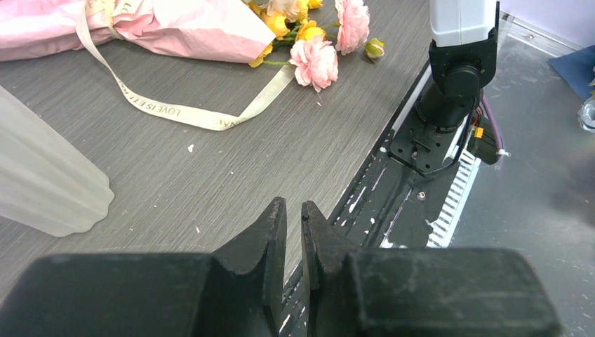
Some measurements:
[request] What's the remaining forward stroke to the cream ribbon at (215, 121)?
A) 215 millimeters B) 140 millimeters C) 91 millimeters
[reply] A
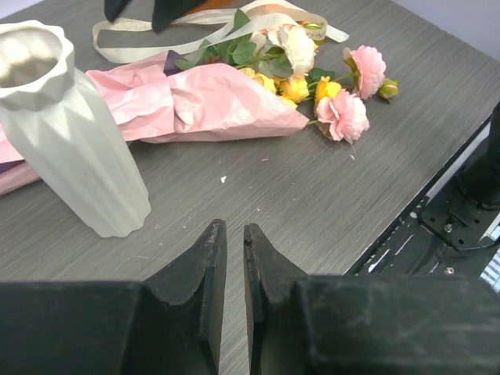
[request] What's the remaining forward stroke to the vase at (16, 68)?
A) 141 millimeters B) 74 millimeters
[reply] A
